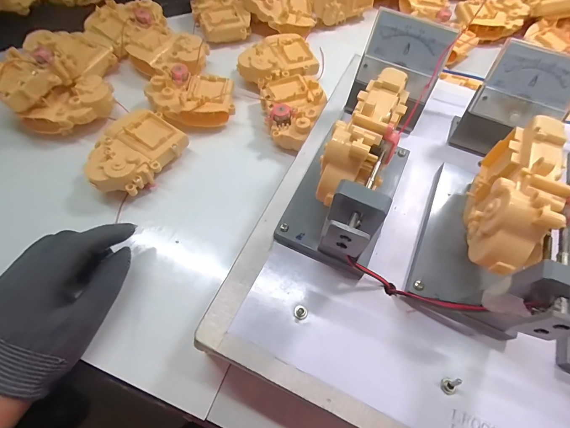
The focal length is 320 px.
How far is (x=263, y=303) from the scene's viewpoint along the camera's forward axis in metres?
0.211

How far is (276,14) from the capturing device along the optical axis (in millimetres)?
432

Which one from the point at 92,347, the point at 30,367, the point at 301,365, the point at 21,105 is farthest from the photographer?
the point at 21,105

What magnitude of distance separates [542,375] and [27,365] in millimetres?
338

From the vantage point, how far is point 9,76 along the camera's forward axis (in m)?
0.301

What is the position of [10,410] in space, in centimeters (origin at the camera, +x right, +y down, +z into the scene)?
(-19.1, 13.7, 22.1)

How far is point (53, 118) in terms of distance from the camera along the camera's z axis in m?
0.338

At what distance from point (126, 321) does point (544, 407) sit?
0.298m

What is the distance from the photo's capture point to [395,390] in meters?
0.188

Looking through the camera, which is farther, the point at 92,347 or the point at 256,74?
the point at 256,74

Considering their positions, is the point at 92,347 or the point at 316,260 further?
the point at 92,347

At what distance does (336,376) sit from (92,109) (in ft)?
1.124

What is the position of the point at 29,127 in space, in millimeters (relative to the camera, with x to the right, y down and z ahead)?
(-285, -96, 353)

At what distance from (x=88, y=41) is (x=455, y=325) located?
0.489m

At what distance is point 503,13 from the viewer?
1.495 feet

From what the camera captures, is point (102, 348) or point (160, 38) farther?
point (160, 38)

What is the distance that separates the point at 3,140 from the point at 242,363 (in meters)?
0.374

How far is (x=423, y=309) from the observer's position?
0.211 m

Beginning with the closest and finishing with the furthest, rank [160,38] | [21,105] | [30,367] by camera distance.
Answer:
[30,367], [21,105], [160,38]

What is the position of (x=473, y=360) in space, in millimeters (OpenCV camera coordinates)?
(117, 91, 198)

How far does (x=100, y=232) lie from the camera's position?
0.853 ft

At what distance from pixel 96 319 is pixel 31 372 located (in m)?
0.049

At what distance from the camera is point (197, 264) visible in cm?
29.5
